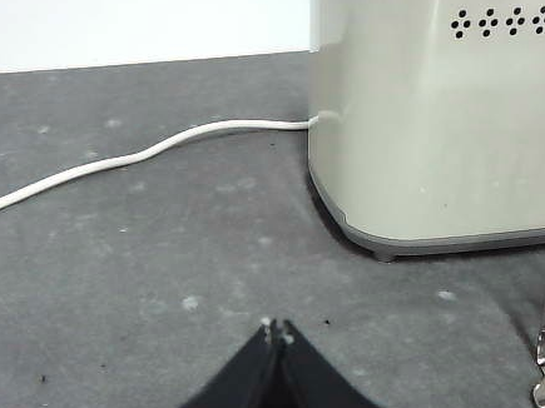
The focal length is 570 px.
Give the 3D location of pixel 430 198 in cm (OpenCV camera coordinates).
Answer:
(8.9, -0.3, 32.0)

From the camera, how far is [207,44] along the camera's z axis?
763 millimetres

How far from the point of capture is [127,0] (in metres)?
0.721

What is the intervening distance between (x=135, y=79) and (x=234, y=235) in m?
0.369

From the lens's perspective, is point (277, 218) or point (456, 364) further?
point (277, 218)

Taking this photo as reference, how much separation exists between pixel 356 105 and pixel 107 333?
184mm

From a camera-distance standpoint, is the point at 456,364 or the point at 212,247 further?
the point at 212,247

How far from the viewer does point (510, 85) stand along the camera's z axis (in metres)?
0.289

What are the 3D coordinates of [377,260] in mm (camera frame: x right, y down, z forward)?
(66, 36, 356)

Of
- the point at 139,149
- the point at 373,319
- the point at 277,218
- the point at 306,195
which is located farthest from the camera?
the point at 139,149

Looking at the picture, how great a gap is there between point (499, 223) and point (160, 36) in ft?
1.798

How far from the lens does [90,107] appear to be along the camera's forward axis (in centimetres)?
60.8

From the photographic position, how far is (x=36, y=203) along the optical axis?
1.416 feet

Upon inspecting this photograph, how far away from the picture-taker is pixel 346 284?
336 millimetres

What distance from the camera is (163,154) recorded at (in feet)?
1.645

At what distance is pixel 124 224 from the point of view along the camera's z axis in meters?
0.403

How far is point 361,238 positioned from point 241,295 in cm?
8.2

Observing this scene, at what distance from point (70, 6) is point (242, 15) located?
8.35 inches

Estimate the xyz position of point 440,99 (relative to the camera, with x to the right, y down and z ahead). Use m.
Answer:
(0.085, -0.053, 0.289)

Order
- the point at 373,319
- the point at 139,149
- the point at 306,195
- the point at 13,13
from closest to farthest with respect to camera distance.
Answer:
the point at 373,319 < the point at 306,195 < the point at 139,149 < the point at 13,13

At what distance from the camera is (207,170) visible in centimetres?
47.2

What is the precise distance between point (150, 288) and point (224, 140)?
21.4cm

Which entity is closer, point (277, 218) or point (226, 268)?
point (226, 268)
